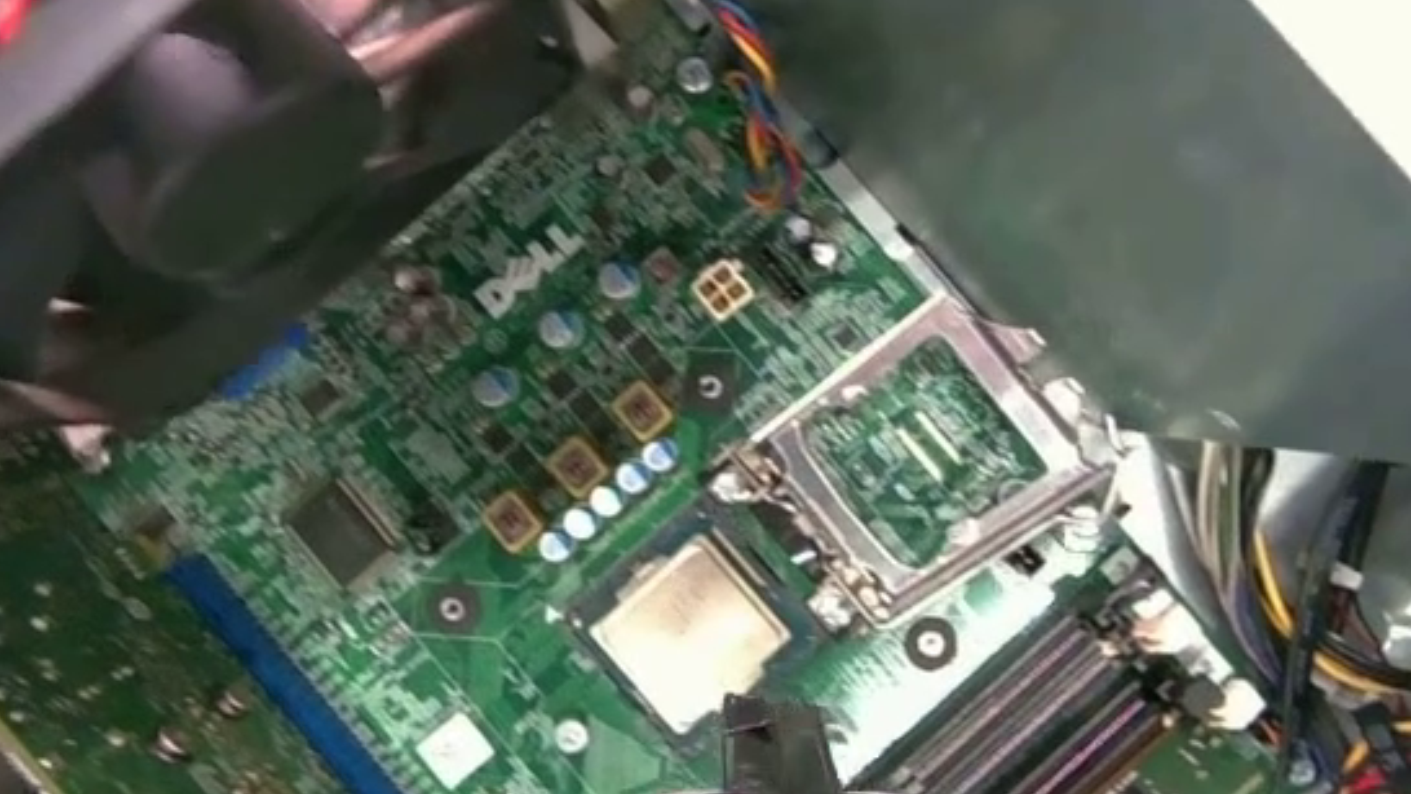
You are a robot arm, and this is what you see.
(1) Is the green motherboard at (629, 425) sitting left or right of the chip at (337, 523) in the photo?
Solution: right
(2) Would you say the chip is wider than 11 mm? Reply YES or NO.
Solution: YES
